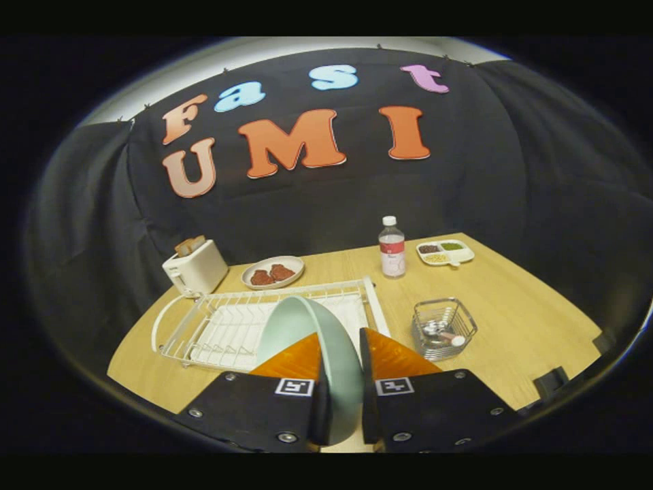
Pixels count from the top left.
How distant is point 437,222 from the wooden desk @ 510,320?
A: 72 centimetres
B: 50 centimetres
B
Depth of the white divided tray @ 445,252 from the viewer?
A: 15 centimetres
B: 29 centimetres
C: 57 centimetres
C
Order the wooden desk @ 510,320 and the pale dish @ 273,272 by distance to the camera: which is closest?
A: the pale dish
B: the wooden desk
B
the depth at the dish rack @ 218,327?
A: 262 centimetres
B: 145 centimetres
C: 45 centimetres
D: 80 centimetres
C
